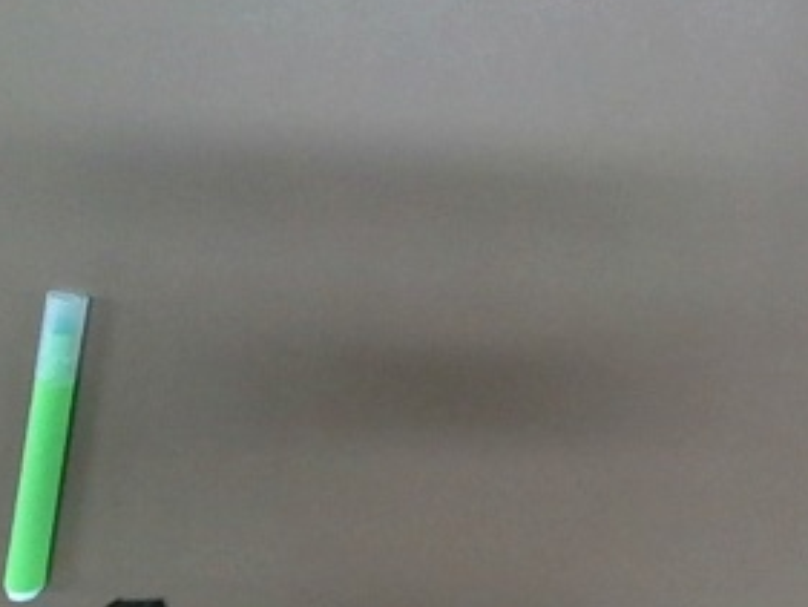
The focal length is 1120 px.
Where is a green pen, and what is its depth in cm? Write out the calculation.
Pixel: (61, 326)
Opposite edges: (23, 598), (68, 290)
Size in pixels = √((68 - 23)² + (598 - 290)²) = 311 px
Actual size ≈ 13.6 cm
Depth = focal length × actual size / size in pixels = 1120 × 13.6 / 311 = 49.0 cm
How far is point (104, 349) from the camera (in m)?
0.459
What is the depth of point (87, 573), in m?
0.476
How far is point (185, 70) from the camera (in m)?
0.443
